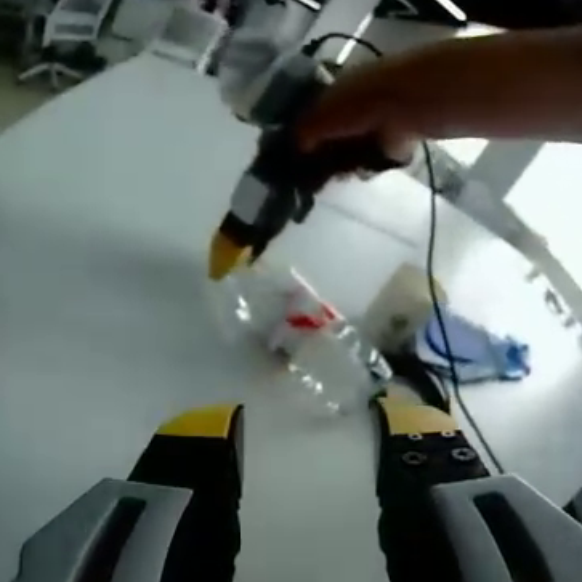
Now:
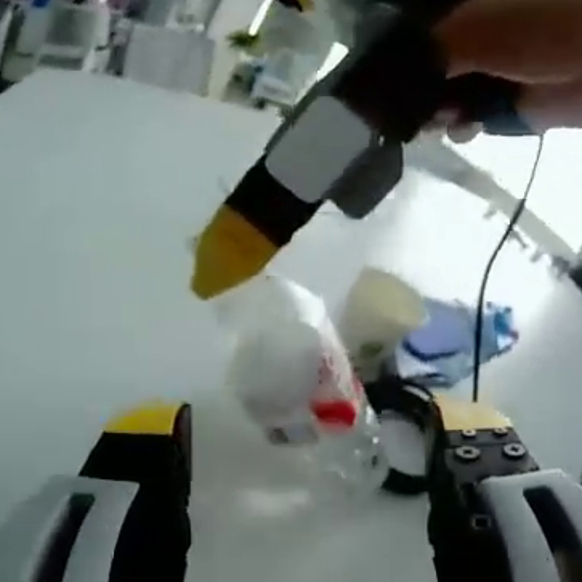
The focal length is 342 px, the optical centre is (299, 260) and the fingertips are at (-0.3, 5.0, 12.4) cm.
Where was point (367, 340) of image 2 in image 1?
[396, 312]
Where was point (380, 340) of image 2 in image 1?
[405, 314]
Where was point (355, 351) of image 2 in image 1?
[387, 322]
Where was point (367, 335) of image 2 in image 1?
[396, 308]
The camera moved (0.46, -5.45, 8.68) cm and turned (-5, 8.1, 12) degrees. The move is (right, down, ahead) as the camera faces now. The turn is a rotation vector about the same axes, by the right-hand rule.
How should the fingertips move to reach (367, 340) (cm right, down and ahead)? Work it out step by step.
Match in image 1: (396, 312)
Lens distortion: small
Corrected for the turn = (396, 312) rotated by (5, -8.1, -12) degrees = (350, 265)
Disparity in y = 265 - 340 = -75 px
Pixels from centre = 265 - 260 = 5 px
Depth = (focal length * move down - pixels from centre * move ahead) / disparity = (342 * (-5.45) - 5 * 8.68) / (-75) = (-1863.9 - 43.4) / (-75) = -1907.3 / (-75) = 25.4 cm
Right of the camera: about 5.3 cm
Down from the camera: about 6.1 cm
From the fingertips = (right, down, depth) - fingertips = (5.3, 6.1, 25.4) - (-0.3, 5.0, 12.4) = (5.6, 1.1, 13.0) cm
If I closed now, would that point be between the fingertips? no
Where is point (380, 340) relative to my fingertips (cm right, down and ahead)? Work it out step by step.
Match in image 1: (405, 314)
Lens distortion: small
Corrected for the turn = (405, 314) rotated by (5, -8.1, -12) degrees = (359, 265)
Disparity in y = 265 - 340 = -75 px
Pixels from centre = 265 - 260 = 5 px
Depth = (focal length * move down - pixels from centre * move ahead) / disparity = (342 * (-5.45) - 5 * 8.68) / (-75) = (-1863.9 - 43.4) / (-75) = -1907.3 / (-75) = 25.4 cm
Right of the camera: about 6.3 cm
Down from the camera: about 6.1 cm
From the fingertips = (right, down, depth) - fingertips = (6.3, 6.1, 25.4) - (-0.3, 5.0, 12.4) = (6.6, 1.1, 13.0) cm
If I closed now, would that point be between the fingertips? no
